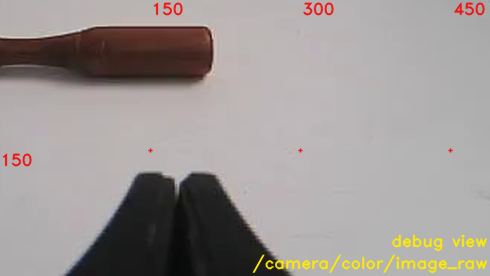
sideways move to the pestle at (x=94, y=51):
left 1.6 inches
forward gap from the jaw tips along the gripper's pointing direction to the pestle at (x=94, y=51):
12.5 inches
